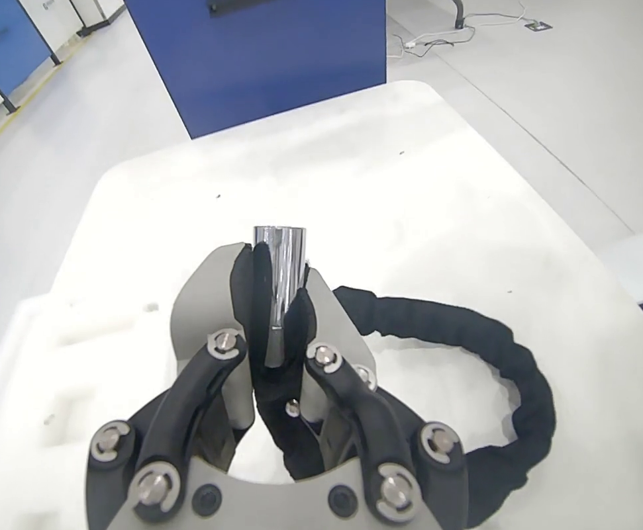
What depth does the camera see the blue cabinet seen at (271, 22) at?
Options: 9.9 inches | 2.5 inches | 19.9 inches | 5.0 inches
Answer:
19.9 inches
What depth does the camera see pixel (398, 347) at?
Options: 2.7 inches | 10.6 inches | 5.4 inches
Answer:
10.6 inches
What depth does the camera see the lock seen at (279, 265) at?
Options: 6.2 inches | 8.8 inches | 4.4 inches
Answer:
4.4 inches
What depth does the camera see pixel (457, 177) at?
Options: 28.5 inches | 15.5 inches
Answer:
15.5 inches
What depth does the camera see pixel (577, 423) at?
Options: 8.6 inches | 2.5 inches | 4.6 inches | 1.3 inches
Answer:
8.6 inches
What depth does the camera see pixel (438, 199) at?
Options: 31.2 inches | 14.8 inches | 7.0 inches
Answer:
14.8 inches
